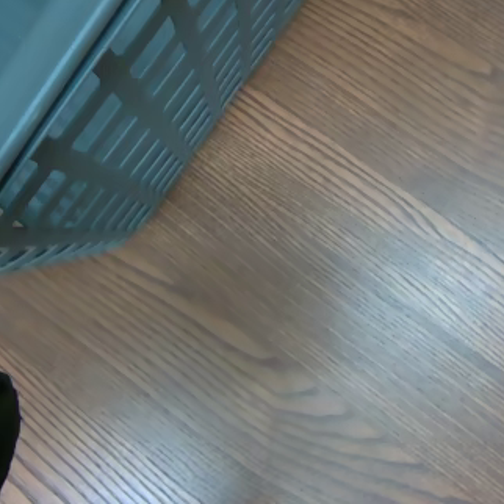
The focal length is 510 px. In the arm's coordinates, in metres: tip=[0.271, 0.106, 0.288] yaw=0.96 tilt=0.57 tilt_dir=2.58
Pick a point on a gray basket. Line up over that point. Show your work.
Gray basket: at (58, 162)
Where the gripper would land: (288, 313)
Error right in the image ≈ -0.082 m
Error up in the image ≈ 0.065 m
Image right, in the arm's axes = (cos(yaw), sin(yaw)) = (cos(0.96), sin(0.96)) = (0.574, 0.819)
Image up, in the arm's axes = (-sin(yaw), cos(yaw)) = (-0.819, 0.574)
Move = error right × image right + error up × image up = -0.082 × (0.574, 0.819) + 0.065 × (-0.819, 0.574) = (-0.100, -0.030) m
New position = tip + move = (0.271, 0.106) + (-0.100, -0.030) = (0.171, 0.076) m
Length of the move = √((-0.100)² + (-0.030)²) = 0.104 m
Lined up already (within 0.02 m)? 0.104 ≥ 0.02, so no
